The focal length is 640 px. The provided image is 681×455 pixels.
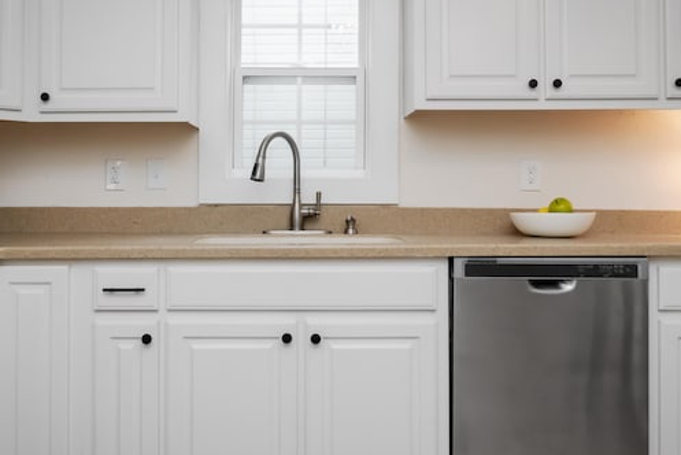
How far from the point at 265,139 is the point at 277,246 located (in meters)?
0.49

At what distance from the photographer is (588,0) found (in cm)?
224

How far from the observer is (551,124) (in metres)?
2.58

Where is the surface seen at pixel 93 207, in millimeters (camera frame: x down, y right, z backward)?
(-80, -997, -2571)

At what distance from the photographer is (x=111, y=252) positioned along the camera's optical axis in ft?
6.31

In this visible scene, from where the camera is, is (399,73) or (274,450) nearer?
(274,450)

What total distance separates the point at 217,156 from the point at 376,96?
685 mm

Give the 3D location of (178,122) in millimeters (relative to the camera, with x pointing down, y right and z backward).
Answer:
(-406, -626, -2468)

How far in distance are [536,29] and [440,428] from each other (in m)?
1.40

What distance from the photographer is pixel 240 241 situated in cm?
237

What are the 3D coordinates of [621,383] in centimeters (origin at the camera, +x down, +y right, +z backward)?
(48, 86, -194)

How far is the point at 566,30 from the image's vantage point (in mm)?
2243

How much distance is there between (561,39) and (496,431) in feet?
4.45

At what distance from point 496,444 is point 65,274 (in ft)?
4.67

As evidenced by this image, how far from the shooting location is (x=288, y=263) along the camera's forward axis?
1.95 metres

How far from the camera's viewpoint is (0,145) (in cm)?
257

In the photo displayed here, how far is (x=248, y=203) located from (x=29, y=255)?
892mm

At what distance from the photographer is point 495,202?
8.48 feet

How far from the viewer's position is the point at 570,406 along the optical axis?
194 cm

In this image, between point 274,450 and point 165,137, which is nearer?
point 274,450
